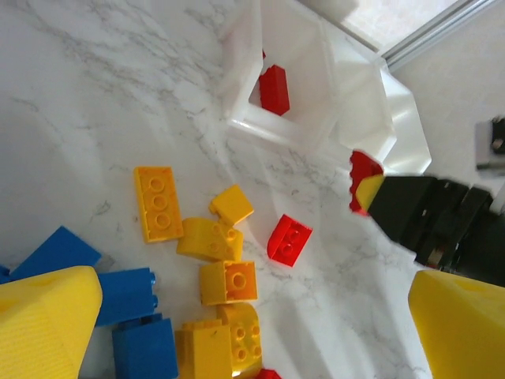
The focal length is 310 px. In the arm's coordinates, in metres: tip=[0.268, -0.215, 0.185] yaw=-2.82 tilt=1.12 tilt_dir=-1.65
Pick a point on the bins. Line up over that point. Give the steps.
Bins: at (316, 71)
Spot straight below the gripper: (117, 311)
Error right in the image ≈ 0.178 m
Error up in the image ≈ 0.297 m
Image right, in the arm's axes = (cos(yaw), sin(yaw)) = (cos(-2.82), sin(-2.82)) = (-0.949, -0.316)
Image up, in the arm's axes = (-sin(yaw), cos(yaw)) = (0.316, -0.949)
Move = error right × image right + error up × image up = 0.178 × (-0.949, -0.316) + 0.297 × (0.316, -0.949) = (-0.075, -0.338) m
New position = tip + move = (0.268, -0.215) + (-0.075, -0.338) = (0.193, -0.553) m
Distance to move = √((-0.075)² + (-0.338)²) = 0.346 m
Lined up to begin with (within 0.02 m)? 0.346 ≥ 0.02, so no
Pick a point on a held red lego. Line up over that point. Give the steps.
Held red lego: at (363, 169)
Spot straight below the gripper: (117, 311)
Error right in the image ≈ 0.178 m
Error up in the image ≈ 0.133 m
Image right, in the arm's axes = (cos(yaw), sin(yaw)) = (cos(-2.82), sin(-2.82)) = (-0.949, -0.316)
Image up, in the arm's axes = (-sin(yaw), cos(yaw)) = (0.316, -0.949)
Move = error right × image right + error up × image up = 0.178 × (-0.949, -0.316) + 0.133 × (0.316, -0.949) = (-0.127, -0.182) m
New position = tip + move = (0.268, -0.215) + (-0.127, -0.182) = (0.141, -0.397) m
Distance to move = √((-0.127)² + (-0.182)²) = 0.222 m
Lined up to begin with (within 0.02 m)? 0.222 ≥ 0.02, so no
